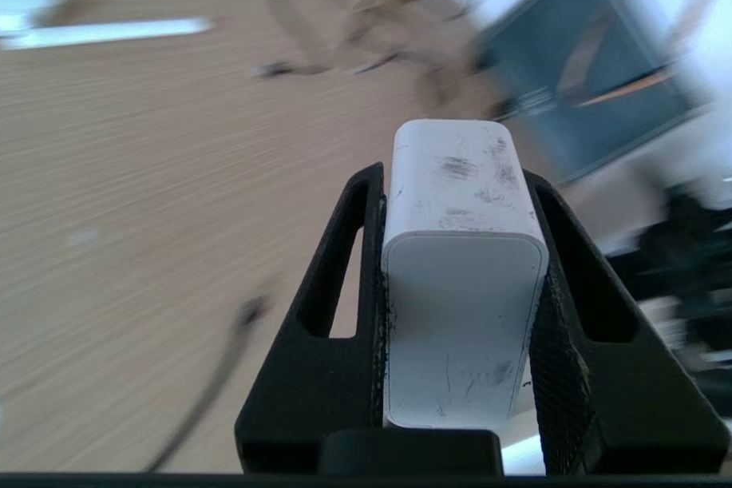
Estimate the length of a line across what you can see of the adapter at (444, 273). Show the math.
True size: about 2.9 cm
Endpoints: (384, 272), (545, 277)
Size in pixels = sqrt((545 - 384)^2 + (277 - 272)^2) = 161 px
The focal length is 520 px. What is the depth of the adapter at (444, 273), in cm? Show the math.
Distance from the camera = focal length * true size / size in pixels = 520 * 2.9 / 161 = 9.4 cm
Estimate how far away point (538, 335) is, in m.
0.096
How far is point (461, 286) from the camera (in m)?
0.095
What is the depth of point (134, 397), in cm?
36.7
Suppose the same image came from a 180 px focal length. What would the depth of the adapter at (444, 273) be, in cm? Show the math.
Distance from the camera = focal length * true size / size in pixels = 180 * 2.9 / 161 = 3.2 cm
